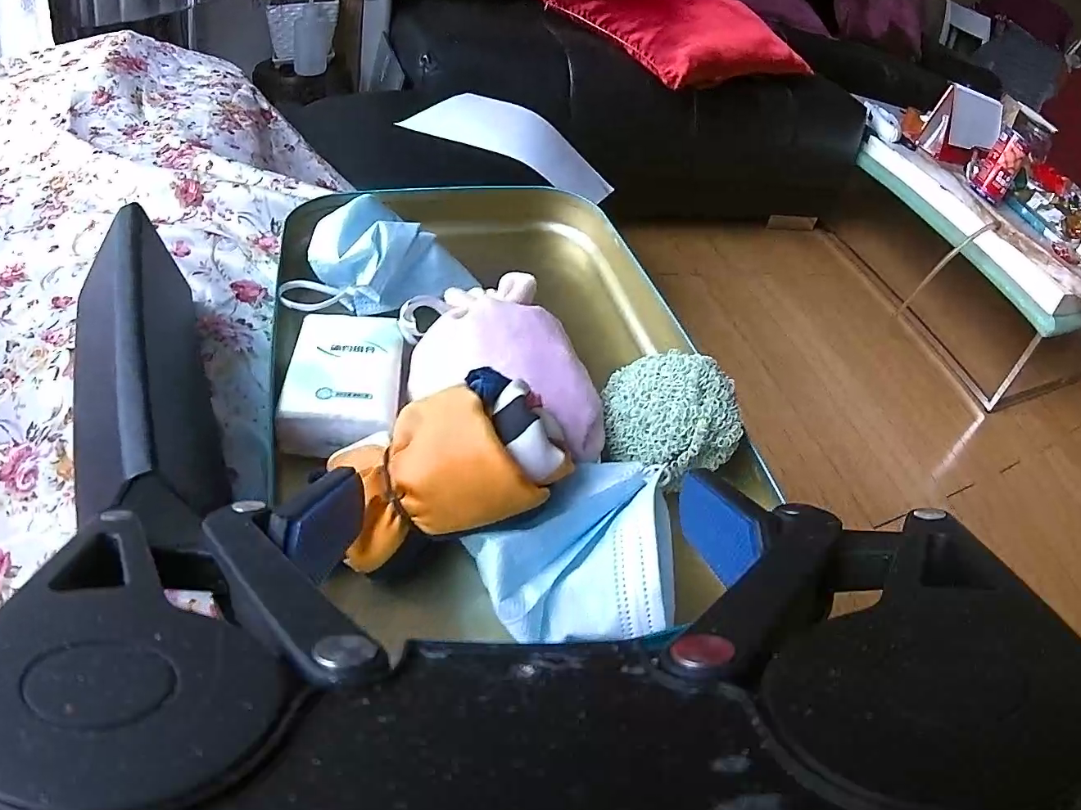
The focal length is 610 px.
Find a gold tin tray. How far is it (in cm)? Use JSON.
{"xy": [595, 288], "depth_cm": 36.8}
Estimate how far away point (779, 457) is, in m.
0.764
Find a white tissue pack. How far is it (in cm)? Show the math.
Location: (346, 366)
Endpoints: (284, 381), (399, 391)
Span in the image = √((399 - 284)² + (391 - 381)²) = 115 px
Actual span ≈ 4.8 cm
Distance = focal length × actual span / span in the image = 610 × 4.8 / 115 = 25.5 cm
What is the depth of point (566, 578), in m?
0.194
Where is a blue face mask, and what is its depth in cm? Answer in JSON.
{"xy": [586, 569], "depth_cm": 19.3}
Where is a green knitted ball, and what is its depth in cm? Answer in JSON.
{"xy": [668, 407], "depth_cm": 23.3}
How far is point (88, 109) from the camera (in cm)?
41.5
